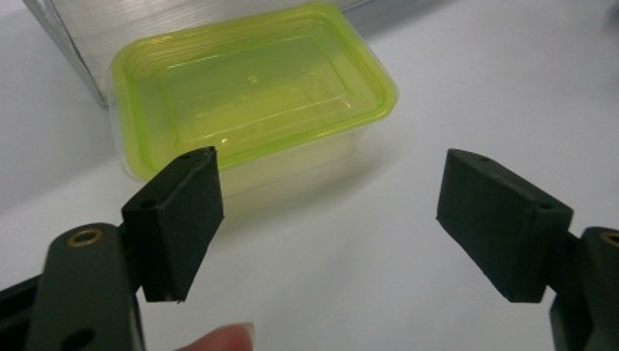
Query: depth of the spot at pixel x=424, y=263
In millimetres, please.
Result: The camera is 182 millimetres from the spot at pixel x=424, y=263.
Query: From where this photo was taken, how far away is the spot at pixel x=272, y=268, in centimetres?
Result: The camera is 17.6 centimetres from the spot at pixel x=272, y=268.
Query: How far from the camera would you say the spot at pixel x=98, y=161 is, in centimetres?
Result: The camera is 20.4 centimetres from the spot at pixel x=98, y=161.
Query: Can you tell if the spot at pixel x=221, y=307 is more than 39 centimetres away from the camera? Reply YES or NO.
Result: NO.
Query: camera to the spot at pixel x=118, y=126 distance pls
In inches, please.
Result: That's 6.5 inches.
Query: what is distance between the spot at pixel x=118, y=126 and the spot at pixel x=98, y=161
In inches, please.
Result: The distance is about 2.2 inches.
